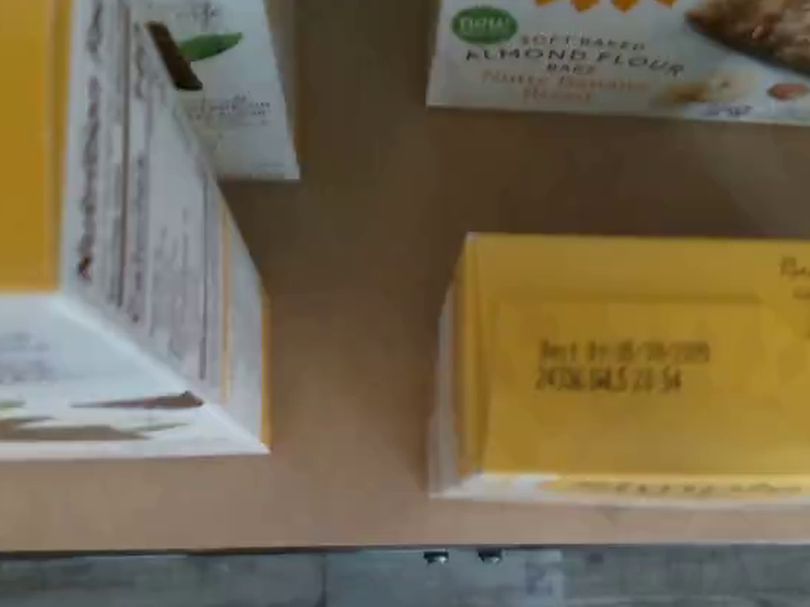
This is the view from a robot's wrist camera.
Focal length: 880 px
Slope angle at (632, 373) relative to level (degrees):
1
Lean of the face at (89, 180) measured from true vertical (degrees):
2
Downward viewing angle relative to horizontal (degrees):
76
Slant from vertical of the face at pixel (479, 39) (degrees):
1
